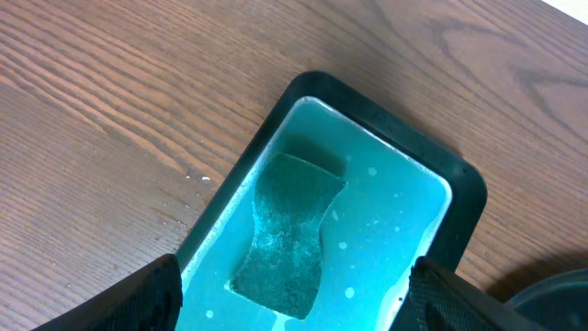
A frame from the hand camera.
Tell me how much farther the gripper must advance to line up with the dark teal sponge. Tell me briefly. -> 4.4 in or so.
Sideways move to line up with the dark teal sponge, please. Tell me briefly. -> From here, 0.3 in left.
